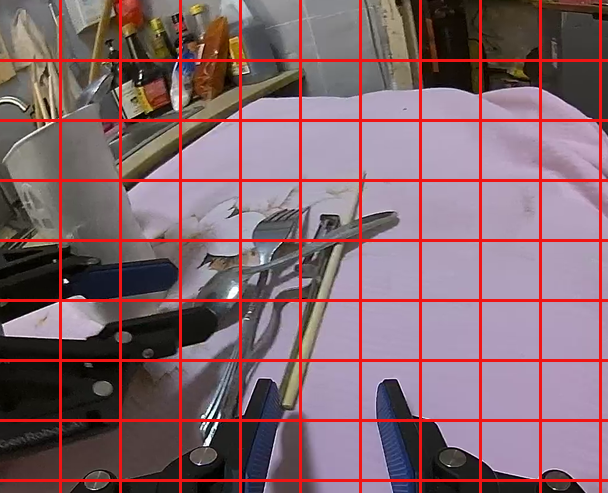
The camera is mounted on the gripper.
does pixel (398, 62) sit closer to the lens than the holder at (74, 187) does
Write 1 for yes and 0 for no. 0
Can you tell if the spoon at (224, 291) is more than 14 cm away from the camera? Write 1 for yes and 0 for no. 1
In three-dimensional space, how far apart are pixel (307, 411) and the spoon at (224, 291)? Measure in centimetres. 9.0
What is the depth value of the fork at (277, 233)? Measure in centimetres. 21.3
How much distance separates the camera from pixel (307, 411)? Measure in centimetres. 13.2
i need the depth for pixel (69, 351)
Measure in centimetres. 10.5
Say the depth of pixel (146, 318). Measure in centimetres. 13.9
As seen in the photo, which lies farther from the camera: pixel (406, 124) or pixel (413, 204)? pixel (406, 124)
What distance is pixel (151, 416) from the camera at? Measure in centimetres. 15.0
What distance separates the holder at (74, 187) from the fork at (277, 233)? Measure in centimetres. 12.1
